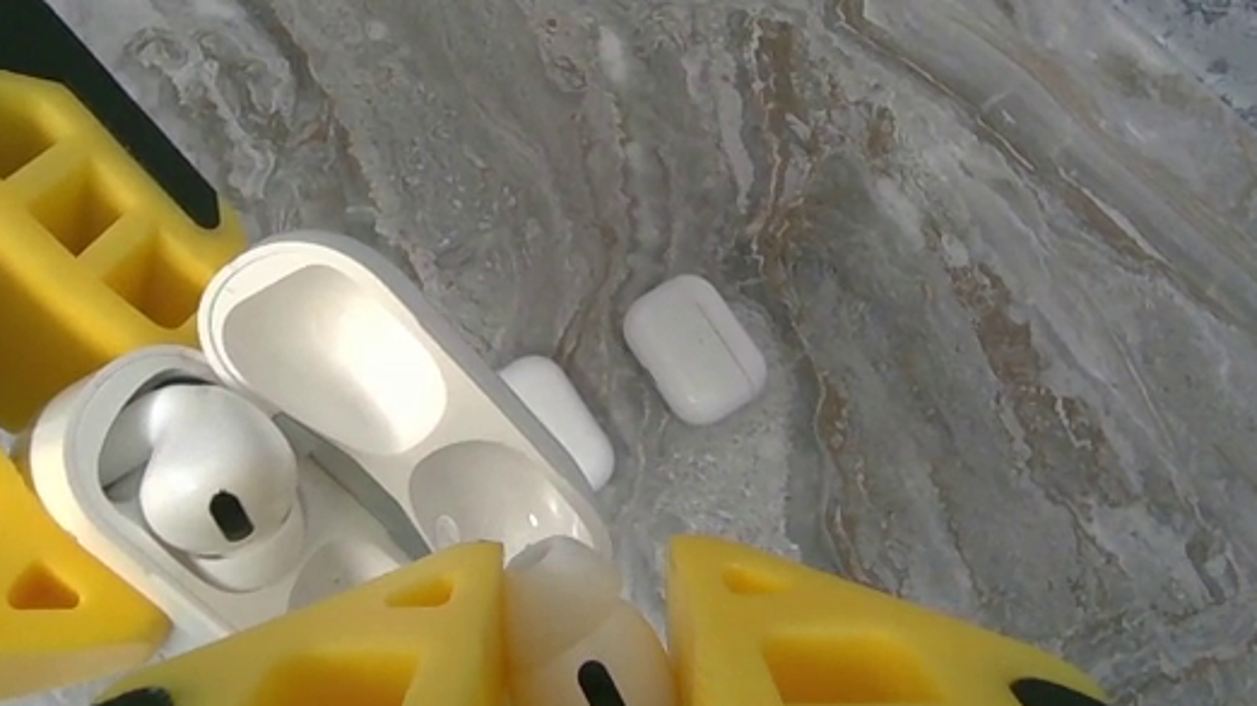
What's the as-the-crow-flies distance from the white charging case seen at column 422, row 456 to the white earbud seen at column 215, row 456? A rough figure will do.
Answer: 0.02 meters
